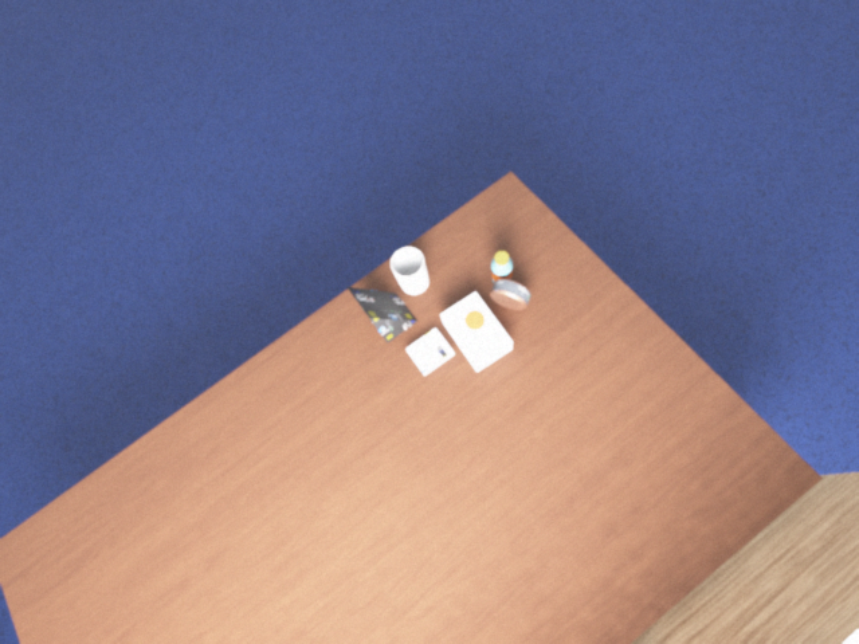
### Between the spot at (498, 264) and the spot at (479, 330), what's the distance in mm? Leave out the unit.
147

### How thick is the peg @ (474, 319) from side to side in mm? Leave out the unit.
45

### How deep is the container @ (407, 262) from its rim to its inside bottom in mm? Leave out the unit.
98

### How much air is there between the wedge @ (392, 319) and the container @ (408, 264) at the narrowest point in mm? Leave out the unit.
18

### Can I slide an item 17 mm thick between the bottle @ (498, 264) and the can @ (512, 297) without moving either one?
no

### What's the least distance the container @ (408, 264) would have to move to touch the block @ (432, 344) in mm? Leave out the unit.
102

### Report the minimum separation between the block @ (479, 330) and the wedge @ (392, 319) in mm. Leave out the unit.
59

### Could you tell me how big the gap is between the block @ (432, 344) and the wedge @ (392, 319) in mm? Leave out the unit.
45

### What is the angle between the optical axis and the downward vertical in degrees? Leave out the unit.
21

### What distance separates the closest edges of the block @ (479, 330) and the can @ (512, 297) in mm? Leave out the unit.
25

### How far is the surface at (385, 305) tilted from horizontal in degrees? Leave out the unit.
63

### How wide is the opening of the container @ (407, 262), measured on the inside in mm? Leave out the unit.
69

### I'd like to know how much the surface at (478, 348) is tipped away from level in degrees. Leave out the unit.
0

